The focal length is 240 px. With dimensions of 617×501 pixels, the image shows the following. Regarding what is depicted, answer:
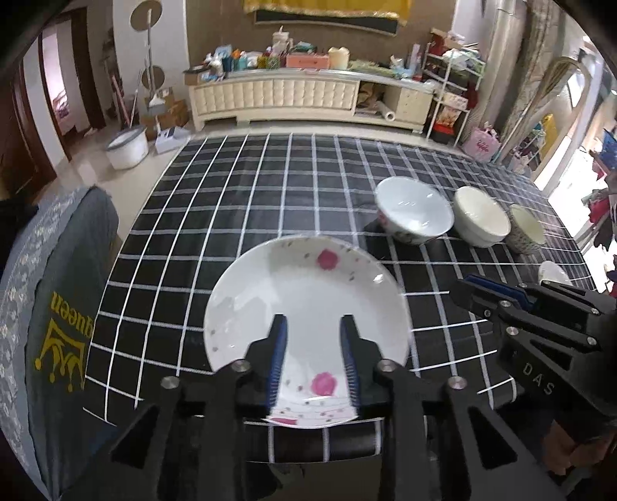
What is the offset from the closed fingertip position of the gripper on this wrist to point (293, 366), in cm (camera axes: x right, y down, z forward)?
(-1.5, 6.2, 6.6)

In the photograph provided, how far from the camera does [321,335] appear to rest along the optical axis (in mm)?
218

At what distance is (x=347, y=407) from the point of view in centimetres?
16.4

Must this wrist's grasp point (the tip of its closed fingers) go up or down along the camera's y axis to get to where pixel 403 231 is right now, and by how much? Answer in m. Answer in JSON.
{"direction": "up", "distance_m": 0.066}

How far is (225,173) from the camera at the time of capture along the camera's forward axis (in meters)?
0.378

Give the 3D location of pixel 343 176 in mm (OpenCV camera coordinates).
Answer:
(57, -144, 390)

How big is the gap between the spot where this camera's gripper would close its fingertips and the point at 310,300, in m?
0.102

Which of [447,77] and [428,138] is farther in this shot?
[428,138]

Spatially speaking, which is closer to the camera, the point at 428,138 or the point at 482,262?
the point at 482,262

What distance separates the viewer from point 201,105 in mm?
1211

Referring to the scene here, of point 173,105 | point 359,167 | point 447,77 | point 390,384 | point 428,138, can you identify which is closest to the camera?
point 390,384

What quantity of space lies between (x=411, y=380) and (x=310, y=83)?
63.57 inches

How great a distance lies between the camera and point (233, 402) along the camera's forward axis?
0.197 feet

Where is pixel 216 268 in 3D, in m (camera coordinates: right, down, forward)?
(-0.113, 0.012, 0.268)

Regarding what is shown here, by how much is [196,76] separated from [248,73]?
33.3 cm

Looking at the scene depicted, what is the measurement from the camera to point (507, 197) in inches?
16.98

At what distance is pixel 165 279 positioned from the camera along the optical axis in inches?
9.98

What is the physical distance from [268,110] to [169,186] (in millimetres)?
1291

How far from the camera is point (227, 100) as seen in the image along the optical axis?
1.221m

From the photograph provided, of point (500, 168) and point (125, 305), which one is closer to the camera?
point (125, 305)

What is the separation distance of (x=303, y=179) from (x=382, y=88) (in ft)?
5.526

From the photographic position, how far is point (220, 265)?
0.891 feet

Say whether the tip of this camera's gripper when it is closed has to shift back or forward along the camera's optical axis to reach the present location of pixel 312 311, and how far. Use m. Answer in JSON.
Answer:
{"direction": "forward", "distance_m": 0.097}

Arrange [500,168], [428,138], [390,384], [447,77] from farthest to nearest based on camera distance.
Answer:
[428,138], [447,77], [500,168], [390,384]

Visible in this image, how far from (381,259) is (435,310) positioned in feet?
0.311

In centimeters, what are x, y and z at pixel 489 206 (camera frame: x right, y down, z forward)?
(30.8, -9.1, 31.5)

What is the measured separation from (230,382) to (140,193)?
1.308 meters
